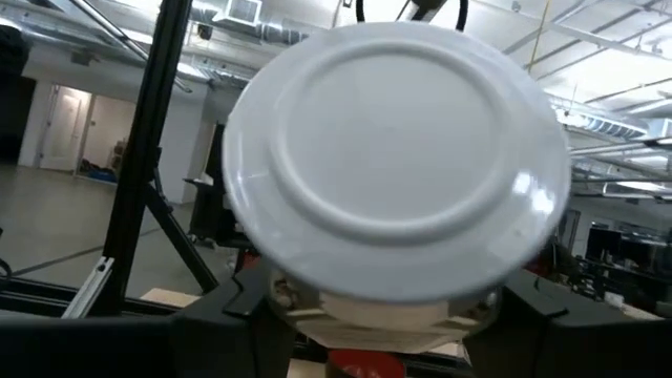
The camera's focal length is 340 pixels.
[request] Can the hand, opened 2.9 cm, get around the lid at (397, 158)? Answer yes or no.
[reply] No.
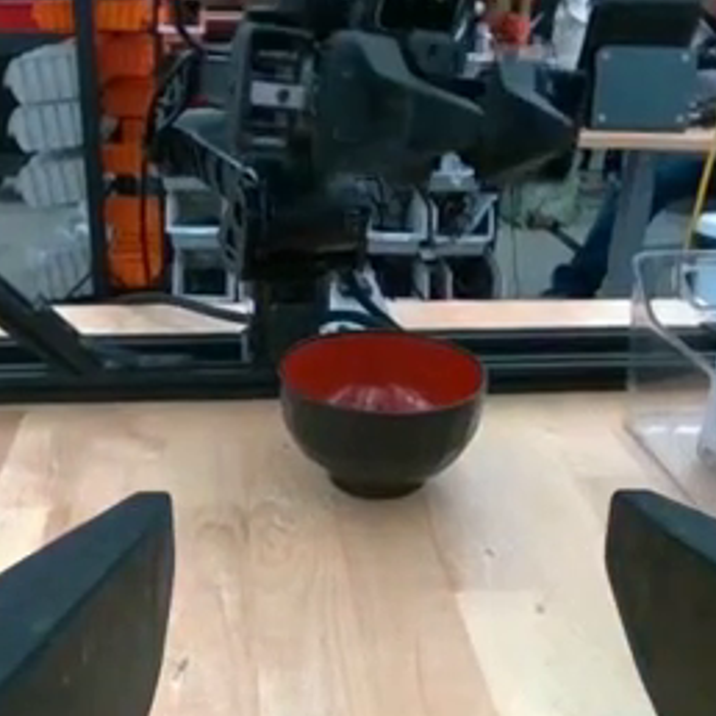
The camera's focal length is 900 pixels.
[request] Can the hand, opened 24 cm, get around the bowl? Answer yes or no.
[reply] Yes.
